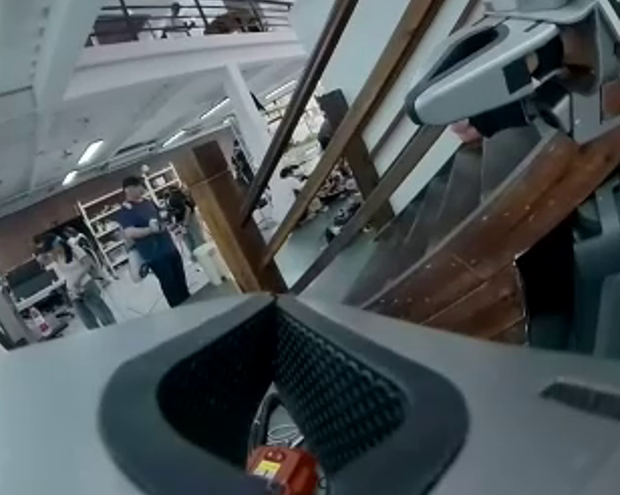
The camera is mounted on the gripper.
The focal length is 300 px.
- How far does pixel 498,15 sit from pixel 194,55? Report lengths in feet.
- Approximately 13.2 feet.
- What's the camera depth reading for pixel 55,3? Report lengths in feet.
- Approximately 3.3 feet.
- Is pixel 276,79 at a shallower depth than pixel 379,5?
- No.
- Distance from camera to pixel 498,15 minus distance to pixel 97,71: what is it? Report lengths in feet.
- Approximately -6.7 feet.
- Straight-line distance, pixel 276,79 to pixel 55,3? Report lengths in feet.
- Approximately 15.1 feet.
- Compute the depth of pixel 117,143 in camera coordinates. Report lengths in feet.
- Approximately 15.7 feet.
